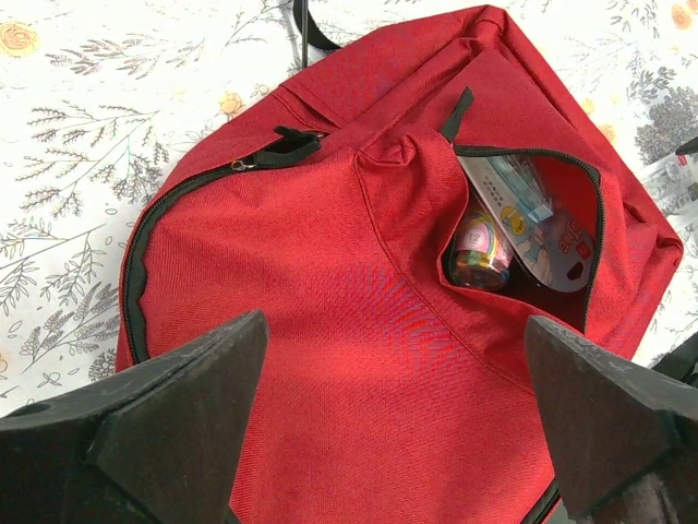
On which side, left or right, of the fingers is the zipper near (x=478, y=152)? Right
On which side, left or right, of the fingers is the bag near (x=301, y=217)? Left
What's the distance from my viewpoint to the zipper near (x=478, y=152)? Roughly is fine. 28 cm
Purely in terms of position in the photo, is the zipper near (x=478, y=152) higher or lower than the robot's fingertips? Higher
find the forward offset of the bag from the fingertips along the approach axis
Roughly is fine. 12 cm
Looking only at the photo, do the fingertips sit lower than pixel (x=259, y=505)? No
